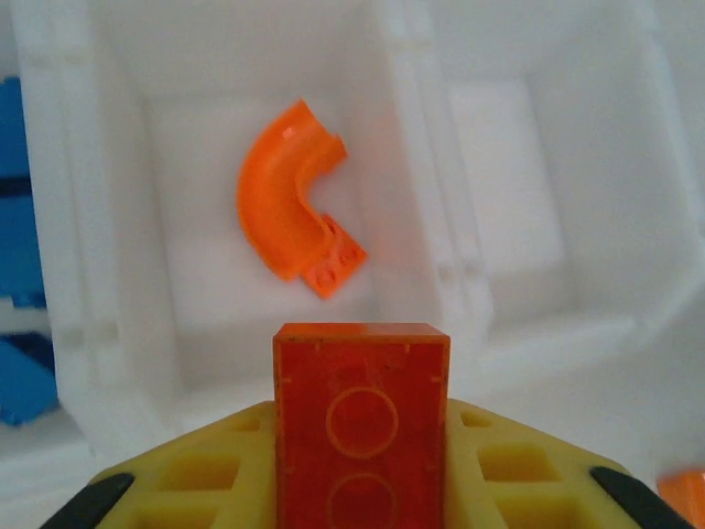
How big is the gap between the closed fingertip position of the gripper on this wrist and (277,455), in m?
0.03

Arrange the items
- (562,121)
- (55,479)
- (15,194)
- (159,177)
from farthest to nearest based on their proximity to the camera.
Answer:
(562,121) → (159,177) → (15,194) → (55,479)

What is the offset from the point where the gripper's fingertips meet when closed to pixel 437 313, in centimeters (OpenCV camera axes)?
(2.9, -1.7, 6.3)

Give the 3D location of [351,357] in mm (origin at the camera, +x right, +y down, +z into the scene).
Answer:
(0, 14, 66)

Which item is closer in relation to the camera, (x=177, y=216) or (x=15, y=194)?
(x=15, y=194)

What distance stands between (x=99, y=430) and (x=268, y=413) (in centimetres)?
8.8

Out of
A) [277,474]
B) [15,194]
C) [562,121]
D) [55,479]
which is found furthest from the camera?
[562,121]

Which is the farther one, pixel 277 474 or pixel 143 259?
pixel 143 259

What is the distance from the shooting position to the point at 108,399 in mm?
129

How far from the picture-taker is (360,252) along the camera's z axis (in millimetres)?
220

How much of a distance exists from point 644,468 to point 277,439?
0.889 ft

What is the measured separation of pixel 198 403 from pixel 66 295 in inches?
2.80

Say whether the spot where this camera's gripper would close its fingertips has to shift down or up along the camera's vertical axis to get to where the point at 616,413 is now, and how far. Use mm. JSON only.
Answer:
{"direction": "down", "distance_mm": 53}

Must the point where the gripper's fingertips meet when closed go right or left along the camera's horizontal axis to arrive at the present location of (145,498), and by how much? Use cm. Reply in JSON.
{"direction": "left", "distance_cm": 2.9}

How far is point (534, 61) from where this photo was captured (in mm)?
232

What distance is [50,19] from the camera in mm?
136

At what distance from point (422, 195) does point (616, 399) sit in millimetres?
192

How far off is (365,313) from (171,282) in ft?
0.31

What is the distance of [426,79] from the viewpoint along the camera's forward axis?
16.3 centimetres

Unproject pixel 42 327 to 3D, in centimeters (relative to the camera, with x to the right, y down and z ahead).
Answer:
(-13.7, 2.8, 19.0)

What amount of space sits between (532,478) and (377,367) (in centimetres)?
2.7

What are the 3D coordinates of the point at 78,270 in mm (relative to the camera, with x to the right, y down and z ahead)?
(-82, 2, 129)

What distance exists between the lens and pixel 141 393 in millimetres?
134

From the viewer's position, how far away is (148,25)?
158 mm

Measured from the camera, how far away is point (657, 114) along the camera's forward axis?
193 millimetres

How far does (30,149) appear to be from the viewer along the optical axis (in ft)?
0.43

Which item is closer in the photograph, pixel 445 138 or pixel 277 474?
pixel 277 474
